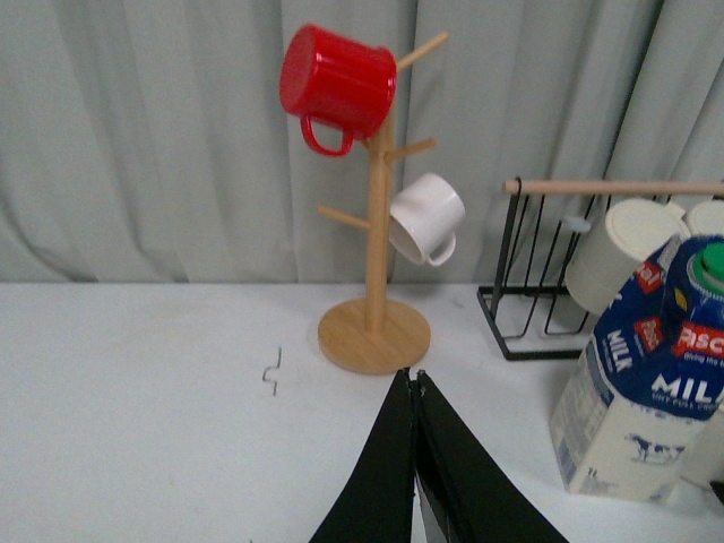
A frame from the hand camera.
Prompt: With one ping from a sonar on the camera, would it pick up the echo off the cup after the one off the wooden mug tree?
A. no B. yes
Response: A

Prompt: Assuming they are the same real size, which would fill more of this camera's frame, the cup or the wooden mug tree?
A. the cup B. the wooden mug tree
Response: A

